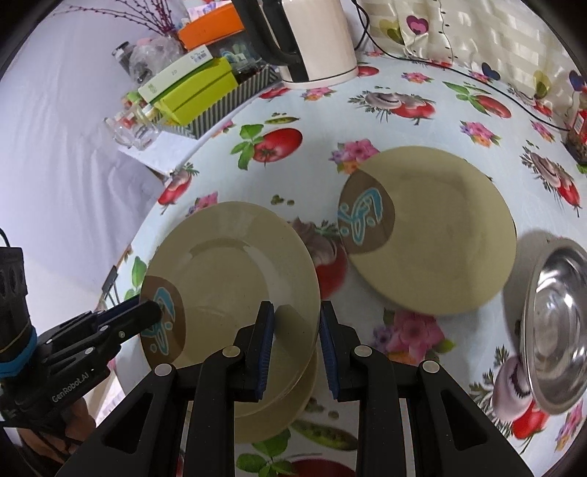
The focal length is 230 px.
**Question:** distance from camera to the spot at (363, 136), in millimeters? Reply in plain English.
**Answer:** Looking through the camera, the spot at (363, 136) is about 219 millimeters away.

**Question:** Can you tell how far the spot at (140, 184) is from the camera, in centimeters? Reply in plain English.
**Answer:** The z-distance from the camera to the spot at (140, 184) is 86 centimeters.

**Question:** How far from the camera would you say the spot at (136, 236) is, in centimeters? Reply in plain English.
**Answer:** Measured from the camera, the spot at (136, 236) is 28 centimeters away.

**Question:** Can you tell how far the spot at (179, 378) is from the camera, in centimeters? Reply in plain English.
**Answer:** The distance from the camera to the spot at (179, 378) is 7 centimeters.

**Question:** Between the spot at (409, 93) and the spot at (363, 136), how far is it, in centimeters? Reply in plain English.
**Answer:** Measured in 3D, the distance from the spot at (363, 136) to the spot at (409, 93) is 14 centimeters.

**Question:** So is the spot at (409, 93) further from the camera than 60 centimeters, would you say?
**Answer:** Nope

